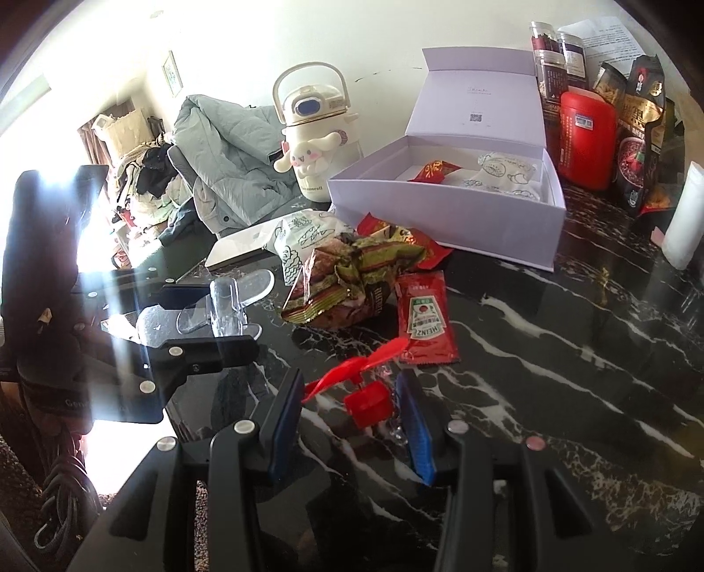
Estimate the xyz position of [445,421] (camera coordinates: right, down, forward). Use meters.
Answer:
(0.032, 0.039, 0.080)

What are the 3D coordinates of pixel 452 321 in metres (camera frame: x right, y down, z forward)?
(0.070, 0.012, 0.173)

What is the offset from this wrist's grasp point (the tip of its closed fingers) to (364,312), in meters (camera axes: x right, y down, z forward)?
(0.008, -0.031, 0.045)

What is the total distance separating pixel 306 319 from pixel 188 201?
97.4 centimetres

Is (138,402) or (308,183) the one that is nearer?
(138,402)

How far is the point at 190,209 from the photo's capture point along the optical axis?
2.774ft

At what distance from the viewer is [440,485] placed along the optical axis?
2.50 inches

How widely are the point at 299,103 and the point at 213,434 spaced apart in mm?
333

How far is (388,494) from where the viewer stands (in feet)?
0.354

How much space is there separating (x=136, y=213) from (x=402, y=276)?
90.24 inches

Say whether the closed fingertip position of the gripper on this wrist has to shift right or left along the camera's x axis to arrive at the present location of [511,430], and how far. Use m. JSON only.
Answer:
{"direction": "right", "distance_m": 0.085}

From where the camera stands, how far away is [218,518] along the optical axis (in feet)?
0.135

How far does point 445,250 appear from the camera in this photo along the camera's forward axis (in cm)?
22.2

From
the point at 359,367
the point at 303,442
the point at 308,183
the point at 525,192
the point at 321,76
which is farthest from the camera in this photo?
the point at 321,76

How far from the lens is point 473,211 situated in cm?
19.2

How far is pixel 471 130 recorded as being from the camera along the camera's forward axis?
1.023 ft

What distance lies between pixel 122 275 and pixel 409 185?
9.40 inches

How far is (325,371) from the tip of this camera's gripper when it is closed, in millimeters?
43

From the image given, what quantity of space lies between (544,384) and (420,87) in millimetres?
746

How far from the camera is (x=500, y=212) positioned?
7.02 inches

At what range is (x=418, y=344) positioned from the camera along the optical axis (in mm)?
163

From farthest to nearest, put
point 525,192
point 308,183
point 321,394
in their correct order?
1. point 308,183
2. point 525,192
3. point 321,394

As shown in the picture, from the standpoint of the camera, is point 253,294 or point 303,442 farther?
point 253,294

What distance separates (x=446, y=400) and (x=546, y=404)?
6.1 cm

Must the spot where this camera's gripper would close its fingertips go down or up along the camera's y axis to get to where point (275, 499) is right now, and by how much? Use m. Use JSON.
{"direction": "down", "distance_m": 0.068}

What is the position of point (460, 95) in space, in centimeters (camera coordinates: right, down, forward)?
(19.2, -36.3, 33.4)

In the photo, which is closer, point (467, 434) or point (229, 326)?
point (467, 434)
